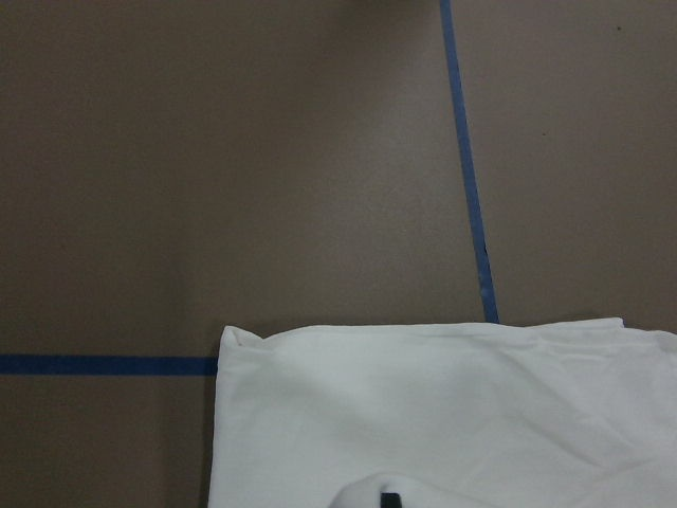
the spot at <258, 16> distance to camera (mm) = 371
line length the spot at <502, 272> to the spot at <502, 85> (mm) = 167
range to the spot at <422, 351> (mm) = 304
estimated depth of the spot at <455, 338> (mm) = 313
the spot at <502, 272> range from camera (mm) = 344
